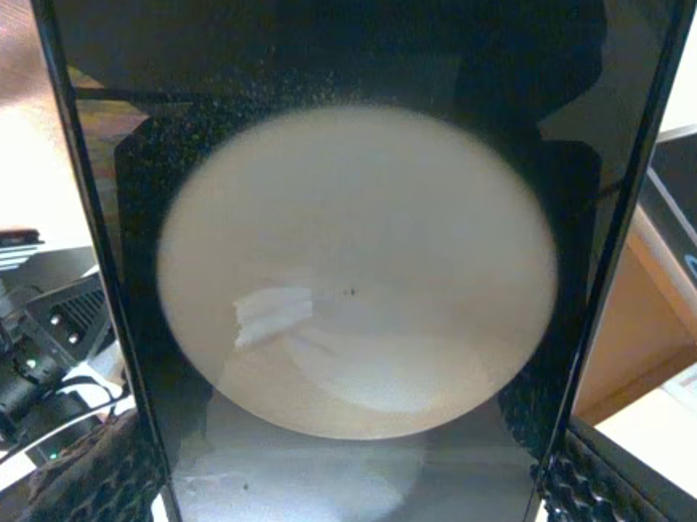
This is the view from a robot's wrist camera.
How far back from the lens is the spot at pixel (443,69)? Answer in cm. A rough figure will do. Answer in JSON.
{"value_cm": 6}
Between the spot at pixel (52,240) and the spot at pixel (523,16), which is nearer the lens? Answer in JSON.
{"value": "spot at pixel (523,16)"}
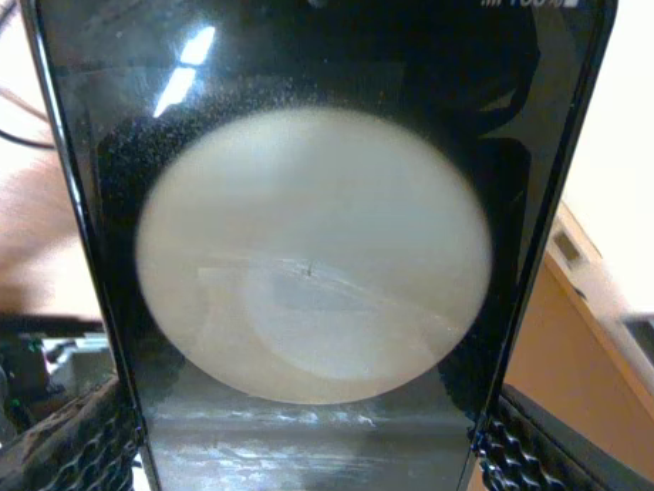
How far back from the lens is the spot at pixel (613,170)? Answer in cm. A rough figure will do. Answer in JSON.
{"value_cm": 57}
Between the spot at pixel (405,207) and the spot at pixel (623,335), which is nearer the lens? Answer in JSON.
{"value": "spot at pixel (405,207)"}
